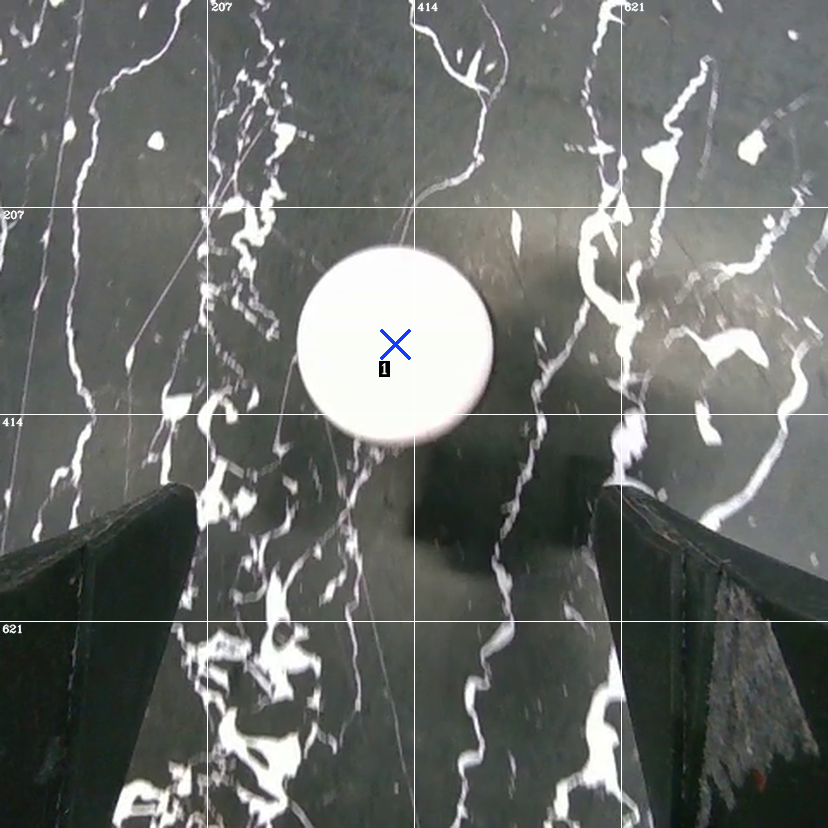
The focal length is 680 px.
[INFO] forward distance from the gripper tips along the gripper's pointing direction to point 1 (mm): 36
